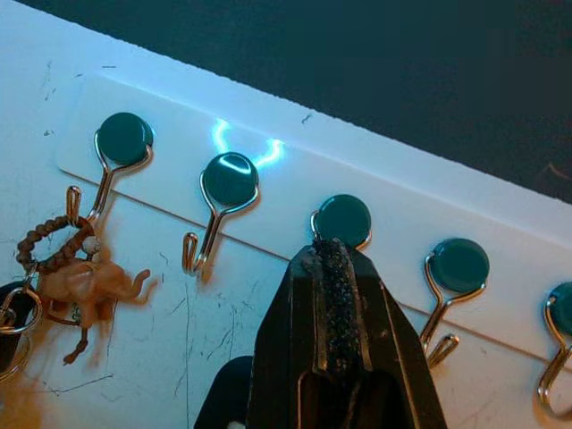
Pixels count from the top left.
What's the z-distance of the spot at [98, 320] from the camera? I'd say 0.121 metres.
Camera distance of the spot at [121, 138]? Estimated at 0.128 metres.
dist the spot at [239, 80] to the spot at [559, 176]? ~0.119 metres
